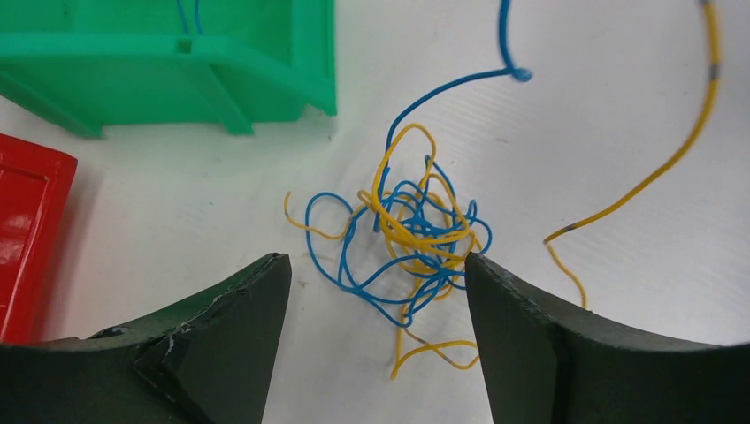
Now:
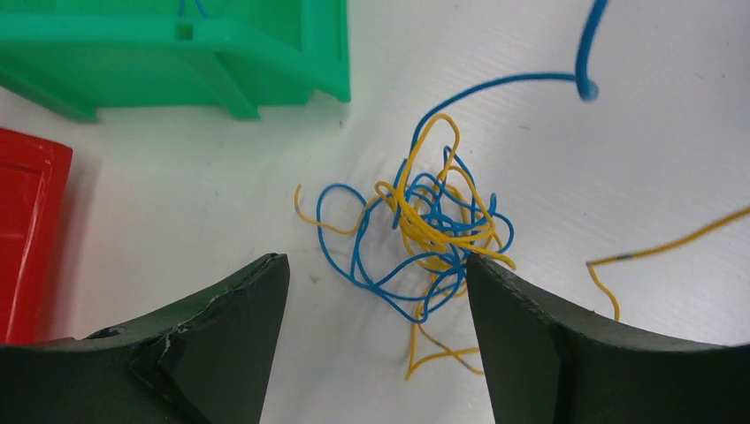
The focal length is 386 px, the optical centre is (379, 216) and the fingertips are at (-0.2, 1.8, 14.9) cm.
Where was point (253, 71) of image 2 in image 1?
[247, 86]
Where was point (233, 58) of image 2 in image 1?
[227, 71]
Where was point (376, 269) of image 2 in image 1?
[362, 274]
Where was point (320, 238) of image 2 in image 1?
[308, 244]
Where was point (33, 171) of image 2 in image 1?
[38, 177]
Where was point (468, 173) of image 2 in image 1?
[447, 180]
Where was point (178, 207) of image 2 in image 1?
[174, 215]
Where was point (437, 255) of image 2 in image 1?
[419, 259]
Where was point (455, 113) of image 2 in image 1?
[436, 126]
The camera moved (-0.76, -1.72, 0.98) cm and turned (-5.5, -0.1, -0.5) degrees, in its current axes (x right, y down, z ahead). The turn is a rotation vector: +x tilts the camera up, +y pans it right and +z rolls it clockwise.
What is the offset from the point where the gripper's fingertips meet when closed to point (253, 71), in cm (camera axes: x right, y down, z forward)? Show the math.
Match in image 1: (247, 86)
Lens distortion: small
Corrected for the turn = (247, 86) rotated by (5.5, 0.1, 0.5) degrees = (244, 42)
Disparity in y = 42 - 71 = -29 px
Pixels from centre = 42 - 216 = -174 px
Depth = (focal length · move down - pixels from centre · move ahead) / disparity = (386 · (-1.72) - (-174) · 0.98) / (-29) = (-663.92 - (-170.52)) / (-29) = -493.4 / (-29) = 17.0 cm
Right of the camera = (x - centre x) · depth / focal length = (253 - 379) · 17.0 / 386 = -5.5 cm
Down from the camera = (y - centre y) · depth / focal length = (71 - 216) · 17.0 / 386 = -6.4 cm
Offset = (right, down, depth) - fingertips = (-5.5, -6.4, 17.0) - (-0.2, 1.8, 14.9) = (-5.3, -8.2, 2.1) cm
Between the fingers? no
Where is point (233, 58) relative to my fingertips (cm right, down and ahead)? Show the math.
Match in image 1: (227, 71)
Lens distortion: small
Corrected for the turn = (227, 71) rotated by (5.5, 0.1, 0.5) degrees = (223, 26)
Disparity in y = 26 - 58 = -32 px
Pixels from centre = 26 - 216 = -190 px
Depth = (focal length · move down - pixels from centre · move ahead) / disparity = (386 · (-1.72) - (-190) · 0.98) / (-32) = (-663.92 - (-186.2)) / (-32) = -477.72 / (-32) = 14.9 cm
Right of the camera = (x - centre x) · depth / focal length = (233 - 379) · 14.9 / 386 = -5.6 cm
Down from the camera = (y - centre y) · depth / focal length = (58 - 216) · 14.9 / 386 = -6.1 cm
Offset = (right, down, depth) - fingertips = (-5.6, -6.1, 14.9) - (-0.2, 1.8, 14.9) = (-5.4, -7.9, 0.0) cm
Between the fingers? no
